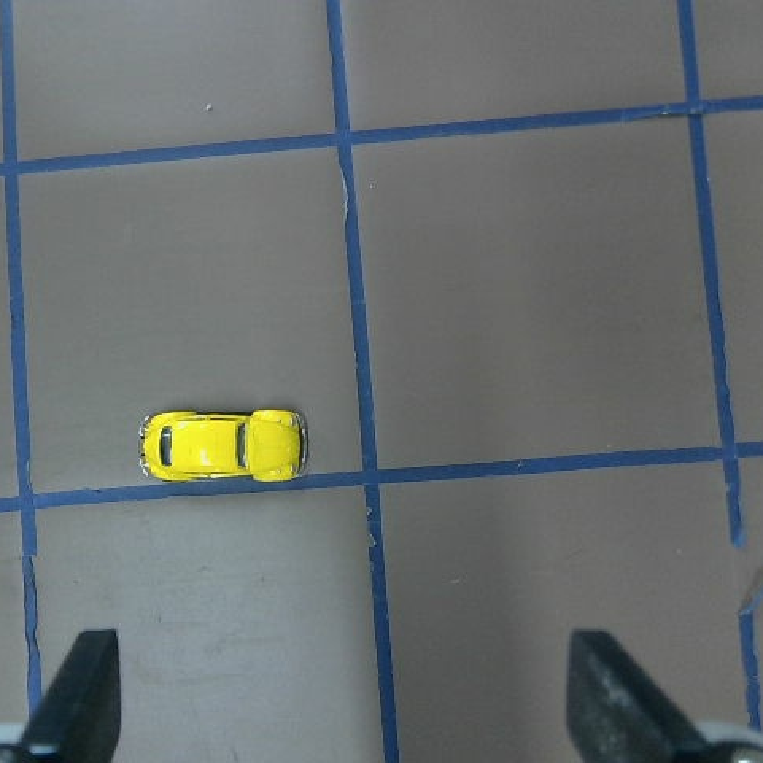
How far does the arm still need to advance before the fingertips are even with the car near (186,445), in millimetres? 315 mm
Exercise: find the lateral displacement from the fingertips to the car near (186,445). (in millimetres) 76 mm left
